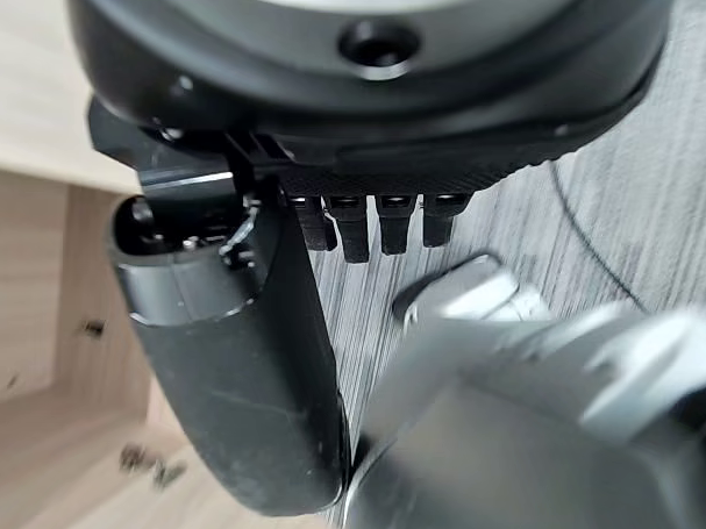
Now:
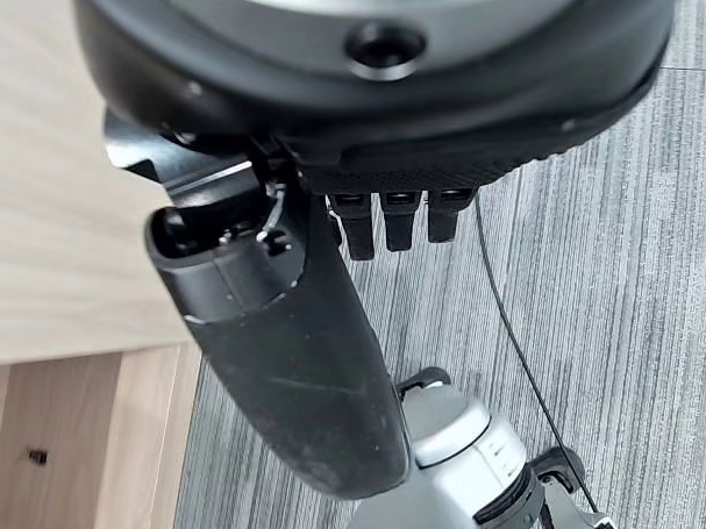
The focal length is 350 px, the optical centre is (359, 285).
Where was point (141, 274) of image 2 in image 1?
hidden
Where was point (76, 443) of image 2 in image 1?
[128, 317]
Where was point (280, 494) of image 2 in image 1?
hidden
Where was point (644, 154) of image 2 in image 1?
out of view
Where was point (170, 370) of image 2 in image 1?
hidden
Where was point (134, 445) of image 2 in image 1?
hidden
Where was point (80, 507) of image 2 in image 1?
[136, 375]
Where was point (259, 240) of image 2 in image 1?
moved
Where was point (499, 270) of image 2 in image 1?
hidden
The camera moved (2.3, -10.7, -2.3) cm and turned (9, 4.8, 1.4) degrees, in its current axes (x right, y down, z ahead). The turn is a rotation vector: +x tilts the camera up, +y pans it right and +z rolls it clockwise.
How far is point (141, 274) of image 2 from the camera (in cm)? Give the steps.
Same point in image 1: hidden, so can't triangulate
Depth by eye ≈ 48.1 cm
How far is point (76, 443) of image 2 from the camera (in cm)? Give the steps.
Same point in image 1: (128, 317)
Lens distortion: small
With the camera's turn undone = (128, 317) rotated by (-9, -4.8, -1.4) degrees = (77, 384)
Parallax in y = 384 - 443 = -59 px
Pixels from centre = 384 - 285 = 99 px
Depth = (focal length * move down - pixels from centre * move ahead) / parallax = (350 * (-10.7) - 99 * (-2.3)) / (-59) = (-3745 - (-227.7)) / (-59) = -3517.3 / (-59) = 59.6 cm
